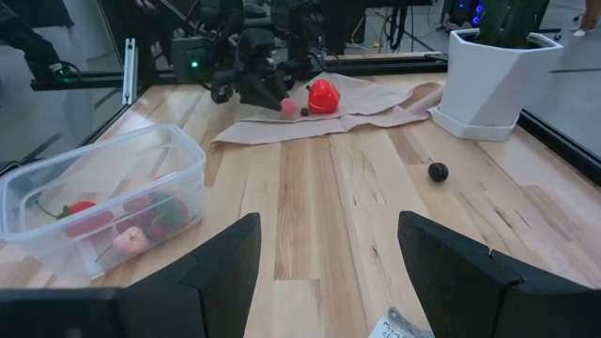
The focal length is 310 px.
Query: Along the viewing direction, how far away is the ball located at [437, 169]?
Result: The ball located at [437, 169] appears at a camera distance of 0.395 m.
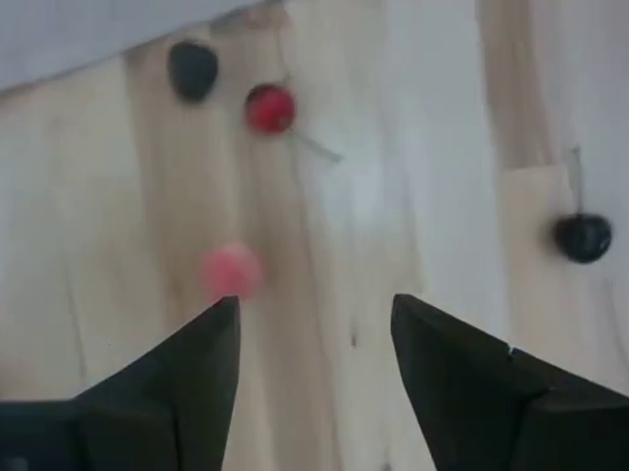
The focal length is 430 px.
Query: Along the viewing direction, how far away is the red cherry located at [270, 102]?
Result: The red cherry located at [270, 102] appears at a camera distance of 0.194 m.
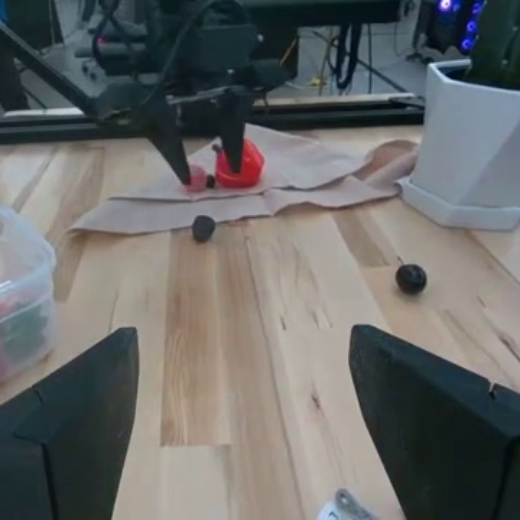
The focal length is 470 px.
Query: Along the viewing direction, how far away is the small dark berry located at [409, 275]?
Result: The small dark berry located at [409, 275] appears at a camera distance of 0.395 m.
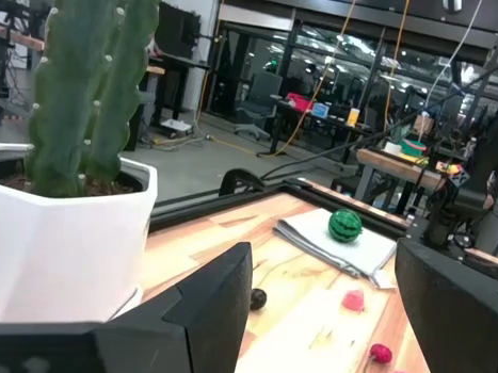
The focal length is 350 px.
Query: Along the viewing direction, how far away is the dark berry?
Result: The dark berry appears at a camera distance of 0.391 m.
